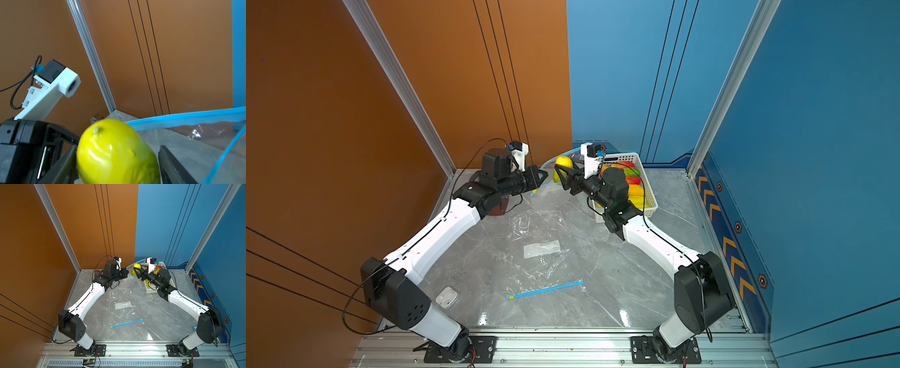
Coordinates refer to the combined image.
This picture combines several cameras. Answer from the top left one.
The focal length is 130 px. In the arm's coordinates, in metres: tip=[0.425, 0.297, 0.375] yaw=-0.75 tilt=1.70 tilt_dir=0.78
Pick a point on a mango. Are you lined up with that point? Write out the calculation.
Mango: at (117, 161)
Going straight down, the gripper lands at: (118, 152)
Offset right in the image ≈ 0.004 m
Offset up in the image ≈ -0.019 m
Image right, in the arm's axes = (cos(yaw), sin(yaw)) = (cos(-0.75), sin(-0.75)) = (0.732, -0.682)
Image up, in the arm's axes = (-sin(yaw), cos(yaw)) = (0.682, 0.732)
Move = offset right × image right + offset up × image up = 0.004 × (0.732, -0.682) + (-0.019) × (0.682, 0.732) = (-0.010, -0.017) m
Target = tip + move = (0.425, 0.297) + (-0.010, -0.017) = (0.415, 0.280) m
Length of the move = √((-0.010)² + (-0.017)²) = 0.01972 m
Lined up (within 0.02 m)? 0.01972 < 0.02, so yes
